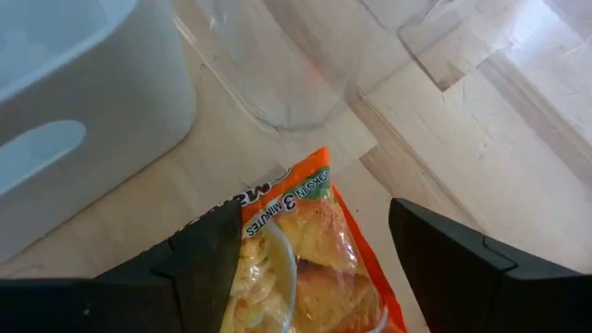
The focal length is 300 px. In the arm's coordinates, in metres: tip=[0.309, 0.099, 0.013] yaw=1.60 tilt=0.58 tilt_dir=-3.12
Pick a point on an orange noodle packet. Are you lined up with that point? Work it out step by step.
Orange noodle packet: at (298, 249)
Where the gripper would land: (323, 217)
Gap right in the image ≈ -0.008 m
Gap up in the image ≈ -0.011 m
Image right, in the arm's axes = (cos(yaw), sin(yaw)) = (cos(1.60), sin(1.60)) = (-0.029, 1.000)
Image up, in the arm's axes = (-sin(yaw), cos(yaw)) = (-1.000, -0.029)
Move = gap right × image right + gap up × image up = -0.008 × (-0.029, 1.000) + (-0.011) × (-1.000, -0.029) = (0.011, -0.008) m
Goal = tip + move = (0.309, 0.099) + (0.011, -0.008) = (0.320, 0.091) m
Distance to move = √(0.011² + (-0.008)²) = 0.014 m
Lined up (within 0.02 m)? 0.014 < 0.02, so yes
